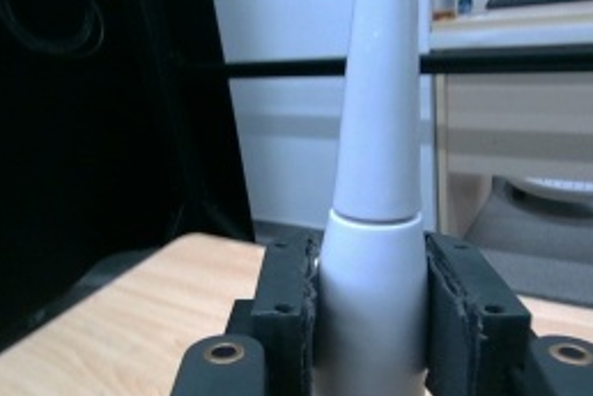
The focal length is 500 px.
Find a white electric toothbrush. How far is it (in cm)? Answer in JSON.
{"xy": [368, 344], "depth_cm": 9.1}
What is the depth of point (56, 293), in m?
1.389
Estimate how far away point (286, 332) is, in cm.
7.5
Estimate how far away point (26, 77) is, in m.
1.240
